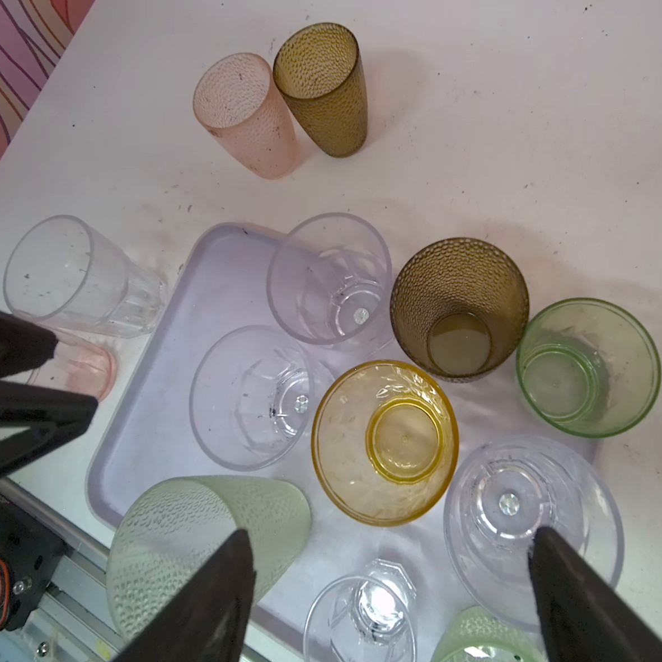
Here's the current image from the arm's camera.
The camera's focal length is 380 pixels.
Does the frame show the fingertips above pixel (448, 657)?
Yep.
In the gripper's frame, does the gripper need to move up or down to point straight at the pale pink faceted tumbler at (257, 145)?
Move the gripper up.
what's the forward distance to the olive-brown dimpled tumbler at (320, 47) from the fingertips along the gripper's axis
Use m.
About 0.336 m along the axis.
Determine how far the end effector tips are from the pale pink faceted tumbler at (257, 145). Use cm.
About 33.1 cm.
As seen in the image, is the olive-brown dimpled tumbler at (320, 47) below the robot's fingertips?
Nope.
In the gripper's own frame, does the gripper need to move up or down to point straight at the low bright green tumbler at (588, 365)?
It's down.
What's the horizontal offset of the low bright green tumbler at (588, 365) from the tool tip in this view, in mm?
150 mm right, roughly.
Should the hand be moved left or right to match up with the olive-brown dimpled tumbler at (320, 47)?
Confirmed: left.
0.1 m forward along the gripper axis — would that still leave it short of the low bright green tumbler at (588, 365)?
Yep
